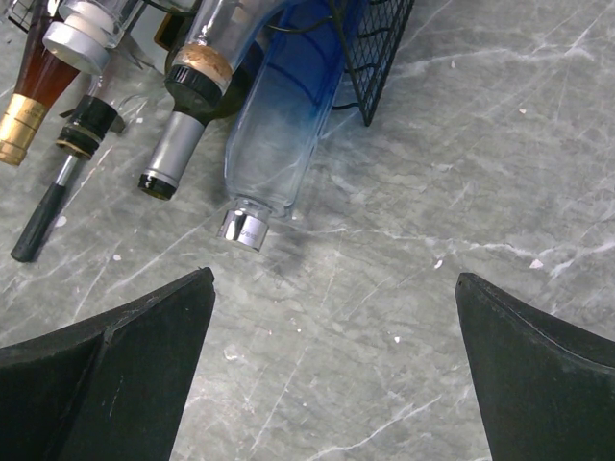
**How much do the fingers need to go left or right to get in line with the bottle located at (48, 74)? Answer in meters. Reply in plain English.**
Just about 0.283 meters to the left.

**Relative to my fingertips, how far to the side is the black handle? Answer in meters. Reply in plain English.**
0.302 meters to the left.

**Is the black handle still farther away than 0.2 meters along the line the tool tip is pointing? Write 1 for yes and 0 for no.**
0

